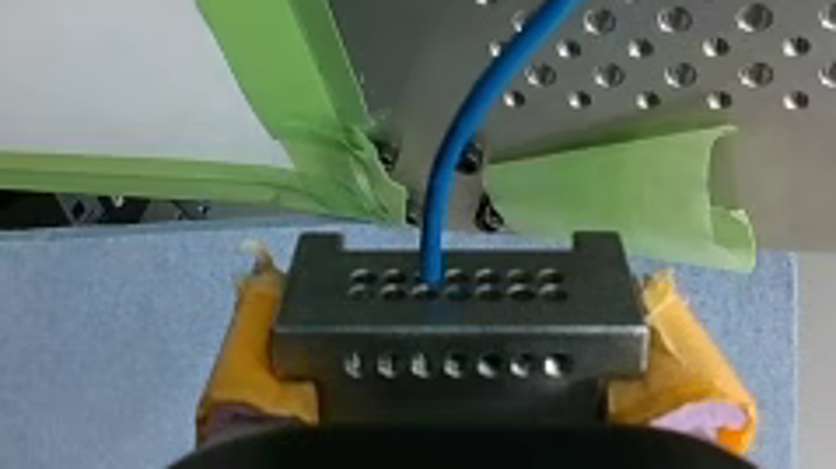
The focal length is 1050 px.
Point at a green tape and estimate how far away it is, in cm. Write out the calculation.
Pixel: (627, 183)
Edge pixels: (494, 197), (711, 197)
Span in the image = 711 − 494 = 217 px
Actual span ≈ 7.2 cm
Depth = focal length × actual span ÷ span in the image = 1050 × 7.2 ÷ 217 = 34.8 cm
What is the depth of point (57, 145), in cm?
41.6
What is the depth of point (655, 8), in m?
0.283
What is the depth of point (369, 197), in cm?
38.1
